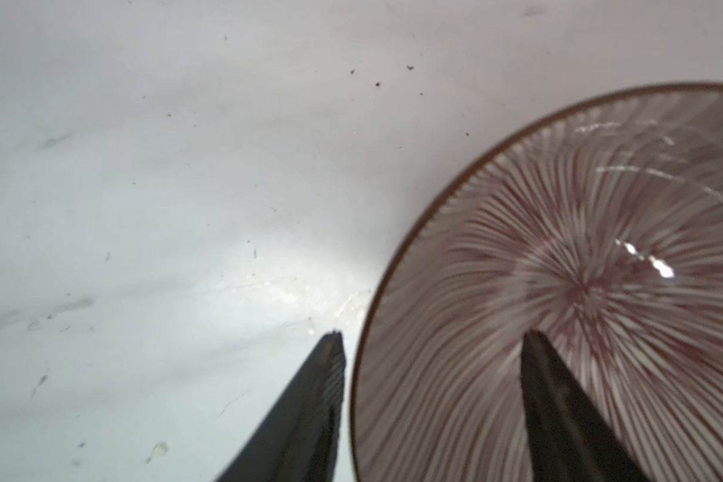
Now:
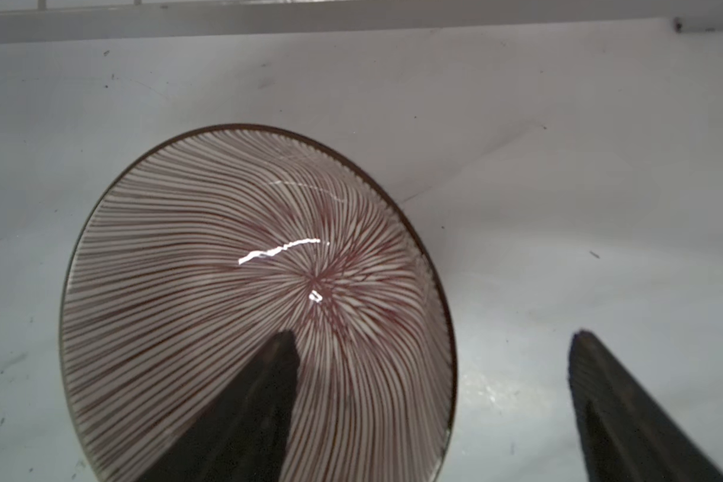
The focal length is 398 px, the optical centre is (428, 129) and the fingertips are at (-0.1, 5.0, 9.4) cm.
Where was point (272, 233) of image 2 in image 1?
[543, 220]
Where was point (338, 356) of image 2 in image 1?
[598, 384]
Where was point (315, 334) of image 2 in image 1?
[567, 352]
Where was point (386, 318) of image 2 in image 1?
[682, 353]
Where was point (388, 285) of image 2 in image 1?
[694, 314]
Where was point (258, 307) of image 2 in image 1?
[499, 310]
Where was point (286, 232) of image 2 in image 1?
[561, 222]
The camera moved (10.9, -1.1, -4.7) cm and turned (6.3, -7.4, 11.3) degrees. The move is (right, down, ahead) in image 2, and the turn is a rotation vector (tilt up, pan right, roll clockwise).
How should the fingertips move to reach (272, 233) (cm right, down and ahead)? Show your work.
In image 1: (543, 220)
Lens distortion: small
Corrected for the turn = (543, 220) rotated by (-6.3, 7.4, -11.3) degrees = (627, 241)
Parallax in x = 627 − 272 = 355 px
Pixels from centre = 627 − 428 = 199 px
Depth = (focal length × move right − pixels from centre × move ahead) ÷ parallax = (398 × 10.9 − 199 × (-4.7)) ÷ 355 = (4338.2 − (-935.3)) ÷ 355 = 5273.5 ÷ 355 = 14.9 cm
Right of the camera ≈ -5.8 cm
Down from the camera ≈ 3.7 cm
From the fingertips = (right, down, depth) − fingertips = (-5.8, 3.7, 14.9) − (-0.1, 5.0, 9.4) = (-5.7, -1.3, 5.5) cm
Would the fingertips close on that exact spot? no
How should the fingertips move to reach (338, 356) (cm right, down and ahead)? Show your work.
In image 1: (598, 384)
Lens distortion: small
Corrected for the turn = (598, 384) rotated by (-6.3, 7.4, -11.3) degrees = (741, 423)
Parallax in x = 741 − 338 = 403 px
Pixels from centre = 741 − 428 = 313 px
Depth = (focal length × move right − pixels from centre × move ahead) ÷ parallax = (398 × 10.9 − 313 × (-4.7)) ÷ 403 = (4338.2 − (-1471.1)) ÷ 403 = 5809.3 ÷ 403 = 14.4 cm
Right of the camera ≈ -3.2 cm
Down from the camera ≈ 7.7 cm
From the fingertips = (right, down, depth) − fingertips = (-3.2, 7.7, 14.4) − (-0.1, 5.0, 9.4) = (-3.1, 2.7, 5.0) cm
Would the fingertips close on that exact spot? no
